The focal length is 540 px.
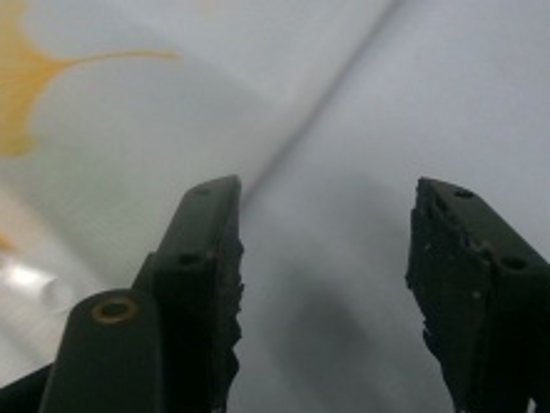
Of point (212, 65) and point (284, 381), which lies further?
point (212, 65)

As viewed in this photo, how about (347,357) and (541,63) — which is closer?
(347,357)

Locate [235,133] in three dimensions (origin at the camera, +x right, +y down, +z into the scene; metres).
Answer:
(-0.011, -0.021, 0.154)

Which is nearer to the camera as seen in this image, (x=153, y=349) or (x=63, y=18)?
(x=153, y=349)

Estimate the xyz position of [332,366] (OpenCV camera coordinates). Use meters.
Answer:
(0.014, 0.039, 0.131)

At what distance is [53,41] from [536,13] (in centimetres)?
15.5

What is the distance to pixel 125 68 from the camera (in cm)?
16.0

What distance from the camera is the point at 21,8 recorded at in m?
0.166

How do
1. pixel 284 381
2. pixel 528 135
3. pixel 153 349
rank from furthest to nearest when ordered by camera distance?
1. pixel 528 135
2. pixel 284 381
3. pixel 153 349

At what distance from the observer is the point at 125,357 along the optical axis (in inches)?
2.43

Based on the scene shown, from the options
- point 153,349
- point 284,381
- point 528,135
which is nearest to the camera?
point 153,349

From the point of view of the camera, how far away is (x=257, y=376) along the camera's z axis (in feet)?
0.424

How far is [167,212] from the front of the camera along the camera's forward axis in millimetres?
144

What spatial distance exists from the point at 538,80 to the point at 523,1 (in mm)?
32

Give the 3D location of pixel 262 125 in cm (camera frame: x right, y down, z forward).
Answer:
(-0.4, -2.3, 15.5)

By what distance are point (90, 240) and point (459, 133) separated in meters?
0.107

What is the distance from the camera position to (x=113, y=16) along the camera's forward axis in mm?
167

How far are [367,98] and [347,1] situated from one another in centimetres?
3.8

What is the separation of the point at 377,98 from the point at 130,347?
11.9cm

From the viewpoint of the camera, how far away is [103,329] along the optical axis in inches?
2.60

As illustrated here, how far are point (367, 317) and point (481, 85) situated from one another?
0.082 metres

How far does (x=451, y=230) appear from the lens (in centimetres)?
8.5

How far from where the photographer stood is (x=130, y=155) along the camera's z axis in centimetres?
14.9
